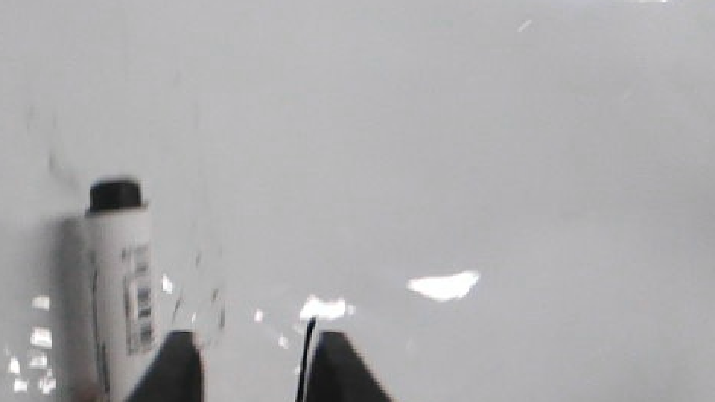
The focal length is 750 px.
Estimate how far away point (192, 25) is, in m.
0.217
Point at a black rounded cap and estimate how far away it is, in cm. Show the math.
Location: (111, 194)
Endpoints: (90, 198), (141, 190)
Size in the image = sqrt((141 - 90)^2 + (198 - 190)^2) = 52 px
Real size ≈ 1.3 cm
Distance from the camera = focal length * real size / size in the image = 750 * 1.3 / 52 = 18.8 cm
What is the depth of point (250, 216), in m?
0.229
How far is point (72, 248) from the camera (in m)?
0.201
